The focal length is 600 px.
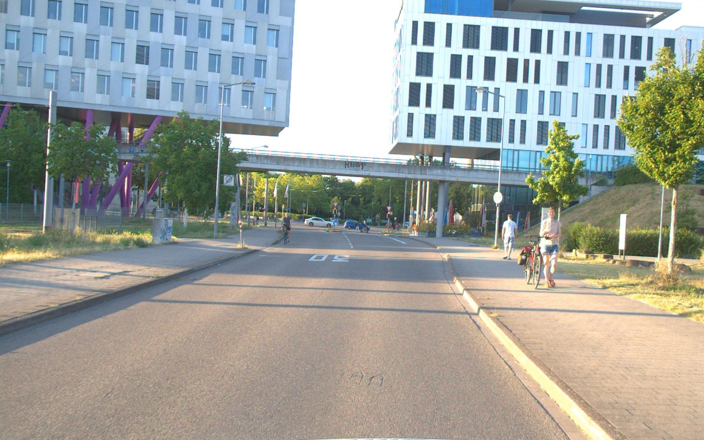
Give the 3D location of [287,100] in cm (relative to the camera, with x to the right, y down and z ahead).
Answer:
(-789, -1408, 7402)

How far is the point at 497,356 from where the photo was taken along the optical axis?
720 cm

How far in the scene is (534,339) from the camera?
7780mm

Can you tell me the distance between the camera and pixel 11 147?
48955 millimetres

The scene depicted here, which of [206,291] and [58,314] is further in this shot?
[206,291]

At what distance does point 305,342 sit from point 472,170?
53788 mm

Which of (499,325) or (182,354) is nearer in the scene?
(182,354)

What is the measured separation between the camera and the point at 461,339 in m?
8.11

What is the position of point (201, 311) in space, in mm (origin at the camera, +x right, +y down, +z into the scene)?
(-2523, 1469, 10119)

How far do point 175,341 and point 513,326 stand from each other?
463 cm

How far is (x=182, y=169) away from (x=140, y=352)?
35.3 metres

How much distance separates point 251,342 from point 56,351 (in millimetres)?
2252

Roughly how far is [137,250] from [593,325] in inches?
680

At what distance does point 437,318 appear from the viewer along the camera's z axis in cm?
969

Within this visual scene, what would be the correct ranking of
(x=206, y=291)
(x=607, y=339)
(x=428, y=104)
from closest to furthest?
(x=607, y=339), (x=206, y=291), (x=428, y=104)

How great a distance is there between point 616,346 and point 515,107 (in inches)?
2914

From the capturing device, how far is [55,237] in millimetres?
22437

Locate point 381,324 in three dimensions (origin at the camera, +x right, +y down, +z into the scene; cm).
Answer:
(45, 151, 910)

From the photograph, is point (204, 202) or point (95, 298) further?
point (204, 202)

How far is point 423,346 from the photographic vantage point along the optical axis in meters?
7.60

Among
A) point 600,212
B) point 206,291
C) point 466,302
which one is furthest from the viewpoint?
point 600,212

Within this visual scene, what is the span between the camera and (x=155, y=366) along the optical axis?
20.8ft

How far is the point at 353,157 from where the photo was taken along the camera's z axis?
5944 cm
